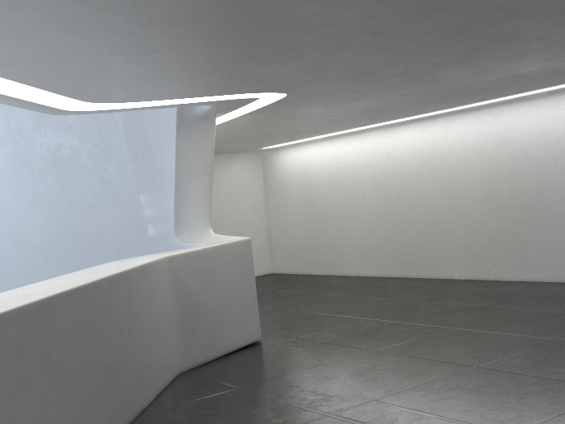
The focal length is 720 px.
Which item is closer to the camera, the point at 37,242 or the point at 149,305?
the point at 149,305

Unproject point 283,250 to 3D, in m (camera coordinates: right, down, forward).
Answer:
(0.02, 1.16, 22.11)

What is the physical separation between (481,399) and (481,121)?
31.5 ft

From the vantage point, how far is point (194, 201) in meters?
13.4

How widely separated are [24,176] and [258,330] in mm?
8425

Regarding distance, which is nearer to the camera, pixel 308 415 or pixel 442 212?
pixel 308 415

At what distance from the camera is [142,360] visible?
856 cm

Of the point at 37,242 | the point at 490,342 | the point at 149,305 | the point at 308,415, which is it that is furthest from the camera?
the point at 37,242

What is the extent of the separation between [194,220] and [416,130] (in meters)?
6.67

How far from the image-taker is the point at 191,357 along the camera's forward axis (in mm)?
10366

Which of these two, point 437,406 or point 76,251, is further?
point 76,251

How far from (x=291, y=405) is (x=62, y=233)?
10.3m

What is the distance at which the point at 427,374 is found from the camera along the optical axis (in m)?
8.85

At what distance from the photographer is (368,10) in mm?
6481

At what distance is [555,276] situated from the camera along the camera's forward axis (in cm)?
1514

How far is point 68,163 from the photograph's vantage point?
650 inches

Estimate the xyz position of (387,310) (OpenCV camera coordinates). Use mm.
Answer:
(1966, 1850, 13666)

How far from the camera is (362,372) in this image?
926 centimetres

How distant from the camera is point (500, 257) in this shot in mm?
16108

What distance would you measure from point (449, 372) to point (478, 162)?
330 inches

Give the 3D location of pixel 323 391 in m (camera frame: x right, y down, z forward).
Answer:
(0.47, 2.11, 8.52)

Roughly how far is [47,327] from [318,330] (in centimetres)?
687

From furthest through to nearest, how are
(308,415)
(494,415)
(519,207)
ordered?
(519,207) → (308,415) → (494,415)
